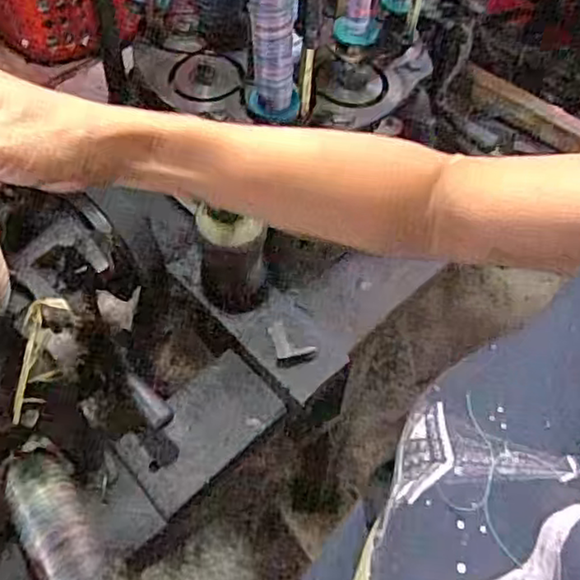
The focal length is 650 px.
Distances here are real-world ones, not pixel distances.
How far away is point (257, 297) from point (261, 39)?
280 mm

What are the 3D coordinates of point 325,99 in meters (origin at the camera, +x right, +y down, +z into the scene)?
(0.034, -0.187, 0.623)

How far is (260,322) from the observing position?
683 millimetres

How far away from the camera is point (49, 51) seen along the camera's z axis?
810 millimetres

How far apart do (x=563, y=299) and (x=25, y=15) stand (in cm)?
72.7

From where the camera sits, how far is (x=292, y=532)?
1.207m

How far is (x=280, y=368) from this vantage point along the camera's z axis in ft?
2.138

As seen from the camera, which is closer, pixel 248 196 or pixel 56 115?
pixel 56 115

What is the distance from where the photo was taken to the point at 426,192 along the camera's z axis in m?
0.379

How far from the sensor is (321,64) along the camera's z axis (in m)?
0.623

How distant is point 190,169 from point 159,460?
15.01 inches

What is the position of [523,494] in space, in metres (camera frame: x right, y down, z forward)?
(0.089, 0.076, 0.274)

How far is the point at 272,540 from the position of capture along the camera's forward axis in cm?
119.5

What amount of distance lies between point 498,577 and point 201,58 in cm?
53.1

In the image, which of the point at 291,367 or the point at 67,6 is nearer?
the point at 291,367

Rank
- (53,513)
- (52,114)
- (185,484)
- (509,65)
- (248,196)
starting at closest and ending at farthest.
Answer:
(52,114) → (248,196) → (53,513) → (185,484) → (509,65)

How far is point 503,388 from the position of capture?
304mm

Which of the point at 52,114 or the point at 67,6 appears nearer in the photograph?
the point at 52,114

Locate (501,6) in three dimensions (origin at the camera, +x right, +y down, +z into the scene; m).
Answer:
(0.328, -0.441, 0.988)

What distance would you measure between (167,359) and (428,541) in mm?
436

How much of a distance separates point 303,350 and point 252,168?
1.086 feet

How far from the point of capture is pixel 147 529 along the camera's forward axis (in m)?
0.612

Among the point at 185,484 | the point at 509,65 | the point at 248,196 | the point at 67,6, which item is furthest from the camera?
the point at 509,65
